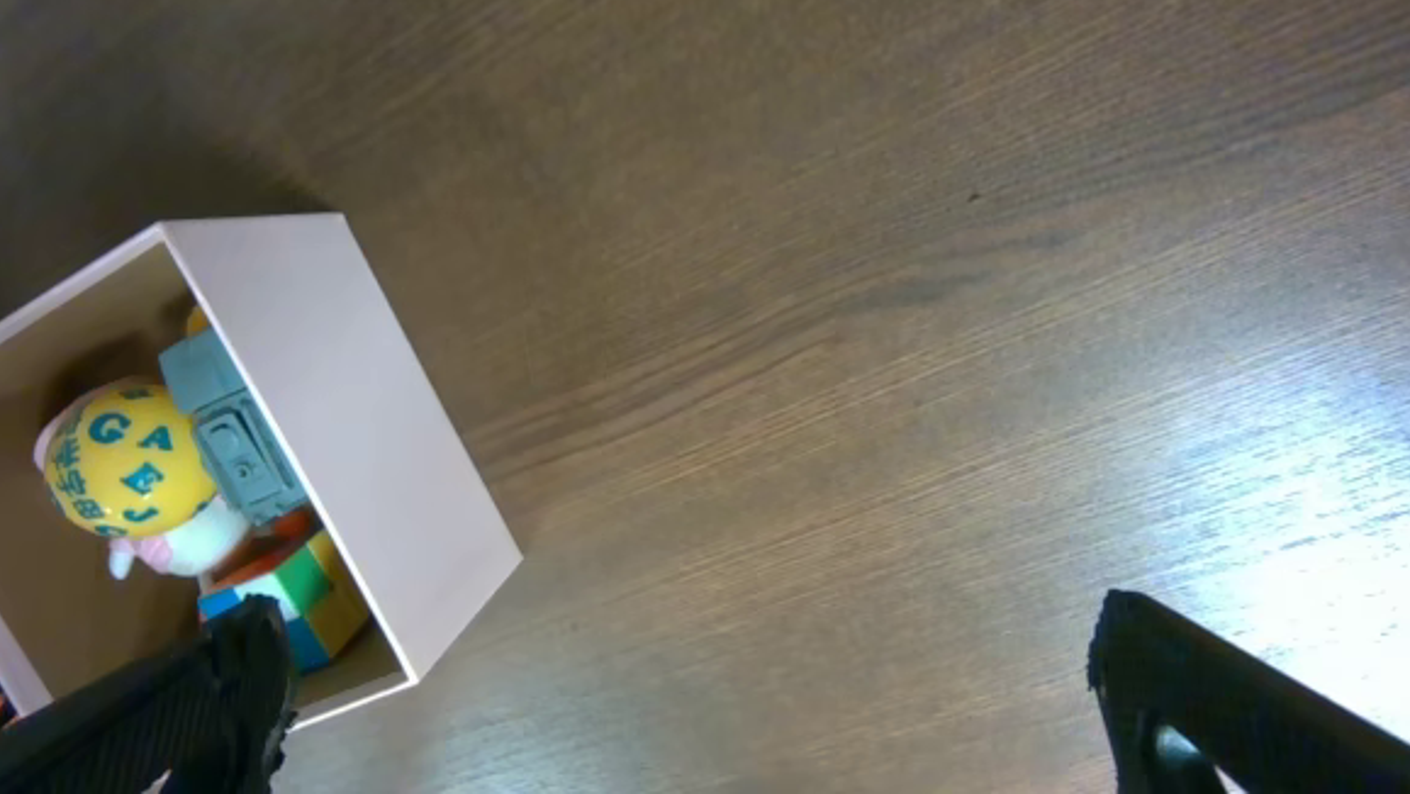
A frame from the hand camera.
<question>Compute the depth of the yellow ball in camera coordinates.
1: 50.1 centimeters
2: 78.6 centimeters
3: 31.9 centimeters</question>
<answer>3</answer>
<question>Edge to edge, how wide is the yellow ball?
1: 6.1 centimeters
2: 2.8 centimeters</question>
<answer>1</answer>
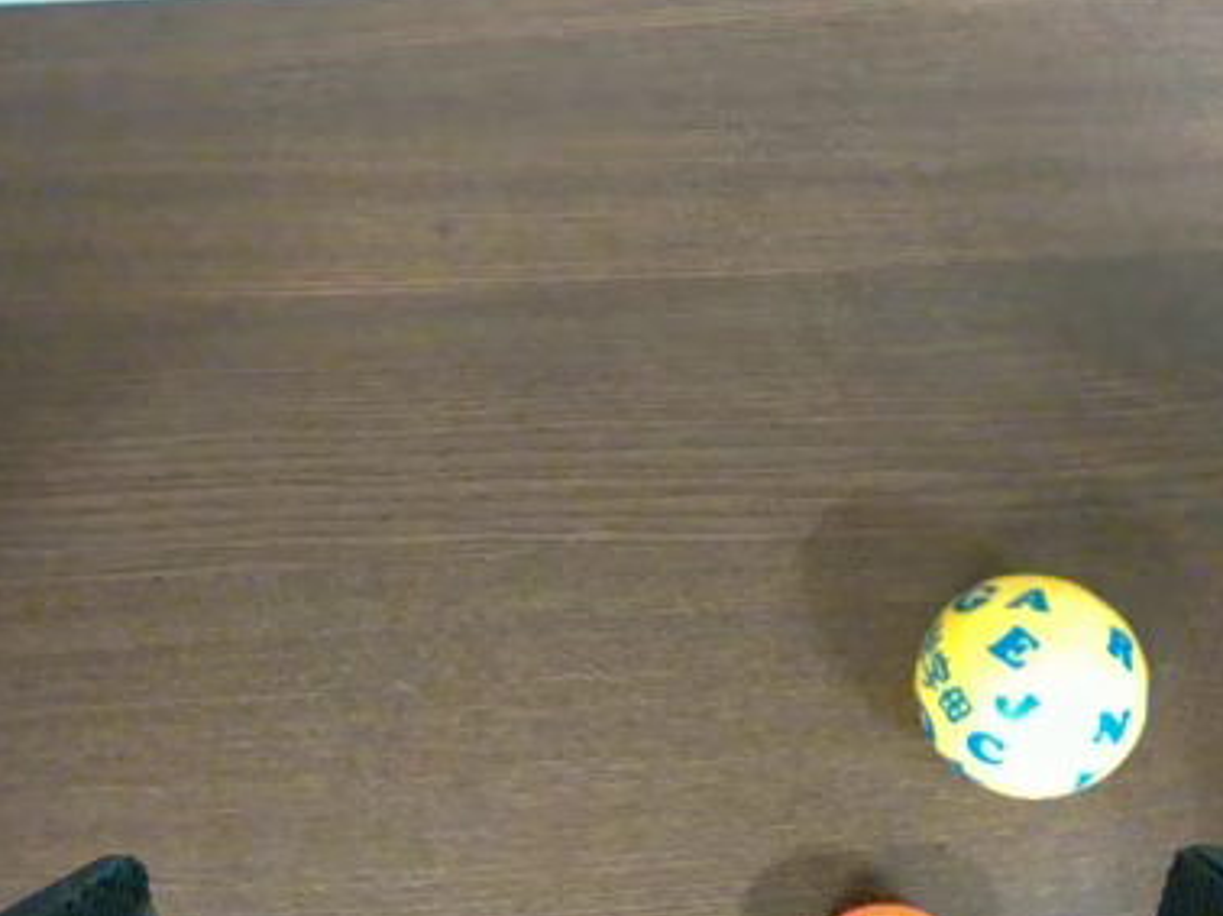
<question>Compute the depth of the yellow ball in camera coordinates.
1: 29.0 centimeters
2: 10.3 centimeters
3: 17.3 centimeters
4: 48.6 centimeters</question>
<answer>1</answer>
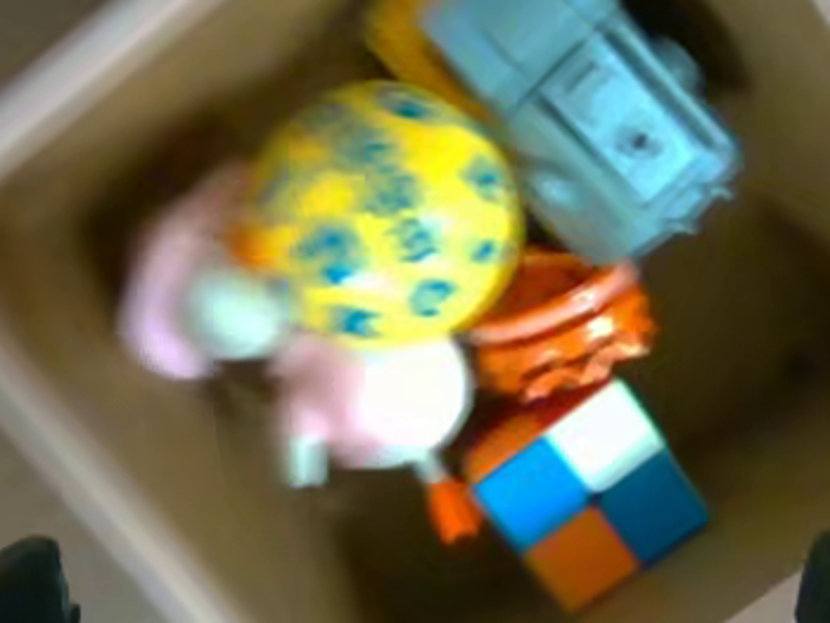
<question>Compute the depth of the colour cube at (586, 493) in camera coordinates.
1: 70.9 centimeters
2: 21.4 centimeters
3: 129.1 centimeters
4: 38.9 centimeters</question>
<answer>2</answer>
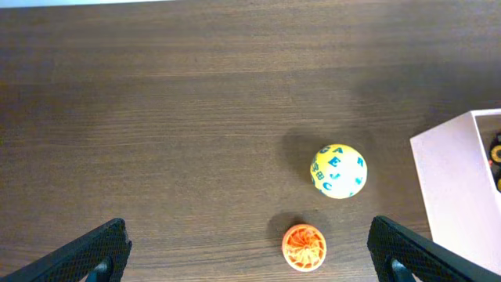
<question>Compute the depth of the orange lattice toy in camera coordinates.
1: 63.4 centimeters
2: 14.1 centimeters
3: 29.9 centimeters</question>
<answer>3</answer>
